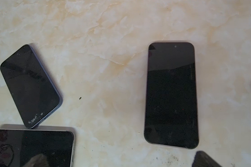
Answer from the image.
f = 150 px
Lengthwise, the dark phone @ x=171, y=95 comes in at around 14.6 cm.
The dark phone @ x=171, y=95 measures 7.1 cm across.
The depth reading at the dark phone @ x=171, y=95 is 21.9 cm.
